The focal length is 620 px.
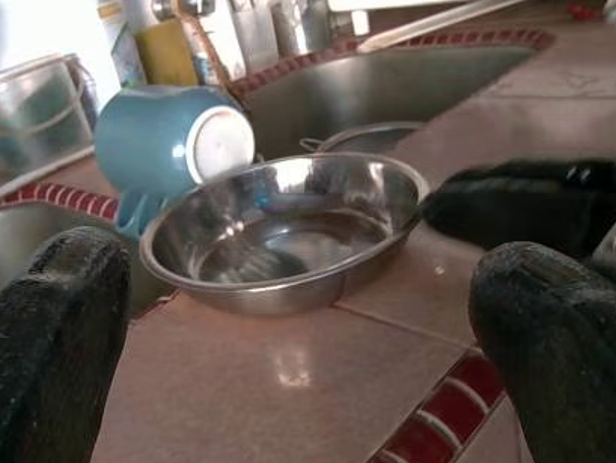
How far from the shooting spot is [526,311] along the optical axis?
0.089 metres

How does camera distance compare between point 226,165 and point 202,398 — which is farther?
point 226,165

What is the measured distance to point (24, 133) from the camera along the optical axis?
52.9 cm

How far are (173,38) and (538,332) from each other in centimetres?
70.8

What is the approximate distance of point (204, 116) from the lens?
1.232 feet

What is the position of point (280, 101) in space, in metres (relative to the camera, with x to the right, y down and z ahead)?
(-0.037, -0.170, 0.790)

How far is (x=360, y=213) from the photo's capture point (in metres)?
0.344

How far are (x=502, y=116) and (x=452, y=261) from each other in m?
0.201

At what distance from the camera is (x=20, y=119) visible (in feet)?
1.723

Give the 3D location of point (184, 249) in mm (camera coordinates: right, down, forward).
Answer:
(-67, 9, 323)

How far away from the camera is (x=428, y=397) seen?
215 mm

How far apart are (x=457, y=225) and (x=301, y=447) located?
4.32 inches

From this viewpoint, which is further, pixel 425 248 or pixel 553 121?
pixel 553 121

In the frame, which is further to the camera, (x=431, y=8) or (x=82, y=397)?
(x=431, y=8)

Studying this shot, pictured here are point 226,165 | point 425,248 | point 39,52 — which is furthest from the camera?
point 39,52

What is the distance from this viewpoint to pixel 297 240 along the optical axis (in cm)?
33.7

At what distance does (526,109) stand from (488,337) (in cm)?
38.6

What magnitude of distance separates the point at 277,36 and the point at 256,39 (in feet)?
0.138

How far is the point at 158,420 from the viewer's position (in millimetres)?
227

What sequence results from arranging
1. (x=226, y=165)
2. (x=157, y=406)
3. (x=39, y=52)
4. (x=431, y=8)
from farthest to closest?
(x=431, y=8) → (x=39, y=52) → (x=226, y=165) → (x=157, y=406)

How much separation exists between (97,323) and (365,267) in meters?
0.190

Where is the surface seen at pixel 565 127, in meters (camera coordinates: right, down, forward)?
(0.166, -0.068, 0.406)

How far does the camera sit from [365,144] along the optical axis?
0.783 meters
